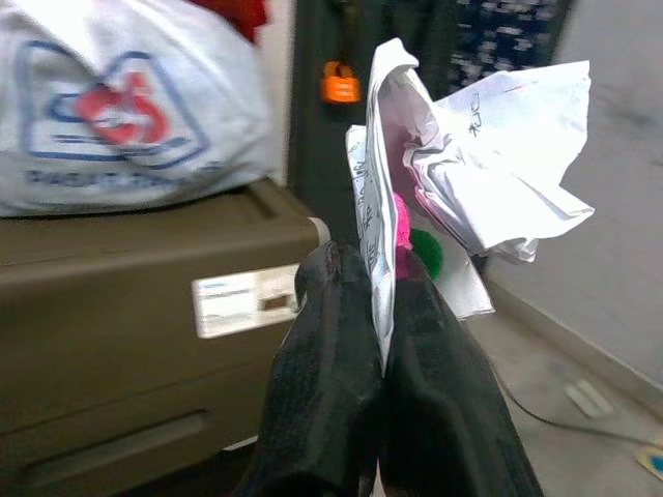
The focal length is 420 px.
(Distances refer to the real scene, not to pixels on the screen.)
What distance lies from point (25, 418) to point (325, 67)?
774 millimetres

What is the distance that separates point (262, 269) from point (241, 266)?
1.9 cm

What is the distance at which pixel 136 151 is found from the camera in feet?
1.255

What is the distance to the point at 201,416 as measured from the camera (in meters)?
0.372

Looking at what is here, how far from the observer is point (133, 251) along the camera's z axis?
1.083ft

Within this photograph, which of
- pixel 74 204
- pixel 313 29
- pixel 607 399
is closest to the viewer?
pixel 74 204

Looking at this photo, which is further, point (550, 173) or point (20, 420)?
point (20, 420)

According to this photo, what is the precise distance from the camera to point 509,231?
86 mm

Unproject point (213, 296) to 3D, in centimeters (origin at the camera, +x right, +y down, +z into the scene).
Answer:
(-9.7, 4.4, 35.1)

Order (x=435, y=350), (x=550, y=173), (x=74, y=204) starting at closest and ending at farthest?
(x=435, y=350), (x=550, y=173), (x=74, y=204)

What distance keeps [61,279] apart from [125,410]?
0.119 meters

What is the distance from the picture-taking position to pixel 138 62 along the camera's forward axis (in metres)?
0.389

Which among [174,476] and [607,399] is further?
[607,399]

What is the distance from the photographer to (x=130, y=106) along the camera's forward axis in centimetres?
38.0

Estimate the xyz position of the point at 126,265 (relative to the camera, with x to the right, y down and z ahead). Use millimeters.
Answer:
(-155, 17, 323)

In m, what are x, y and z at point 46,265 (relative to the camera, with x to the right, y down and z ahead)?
(-0.207, 0.016, 0.307)

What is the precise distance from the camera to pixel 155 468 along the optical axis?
1.215 feet

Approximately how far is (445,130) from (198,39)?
1.404ft

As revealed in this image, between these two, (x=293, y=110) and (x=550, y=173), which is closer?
(x=550, y=173)

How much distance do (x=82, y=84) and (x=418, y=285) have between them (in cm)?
39.5

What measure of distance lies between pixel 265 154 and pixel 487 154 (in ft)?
1.381

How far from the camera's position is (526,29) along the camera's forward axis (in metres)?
1.005

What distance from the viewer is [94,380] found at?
0.327 meters
